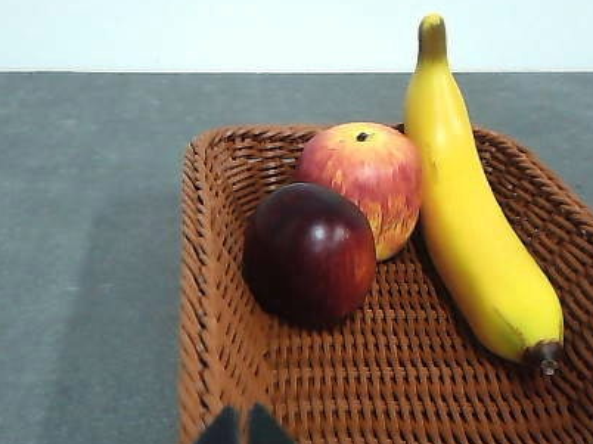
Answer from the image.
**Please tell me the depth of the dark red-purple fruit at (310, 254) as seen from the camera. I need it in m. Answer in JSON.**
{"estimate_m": 0.295}

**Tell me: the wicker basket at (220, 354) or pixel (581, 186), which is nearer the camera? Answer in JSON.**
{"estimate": "wicker basket at (220, 354)"}

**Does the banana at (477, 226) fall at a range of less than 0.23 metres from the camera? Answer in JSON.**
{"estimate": false}

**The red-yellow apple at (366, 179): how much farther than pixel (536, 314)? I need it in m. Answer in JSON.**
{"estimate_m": 0.052}

